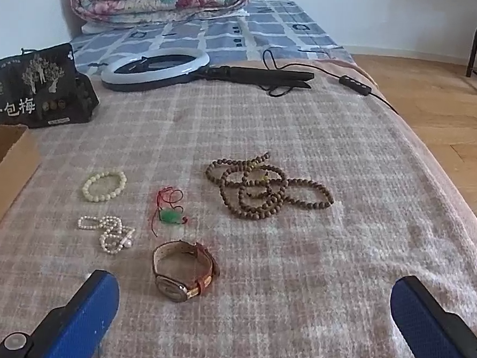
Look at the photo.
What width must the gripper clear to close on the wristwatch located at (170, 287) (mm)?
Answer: Probably around 58 mm.
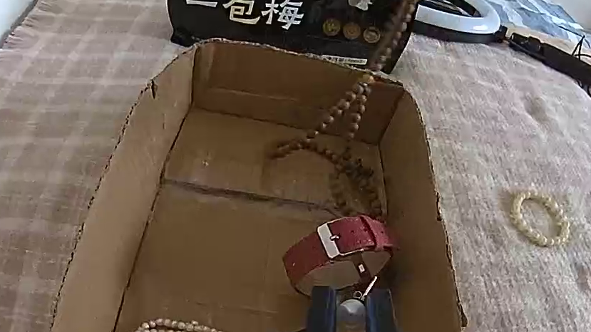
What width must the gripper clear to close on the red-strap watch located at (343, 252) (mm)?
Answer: Probably around 57 mm.
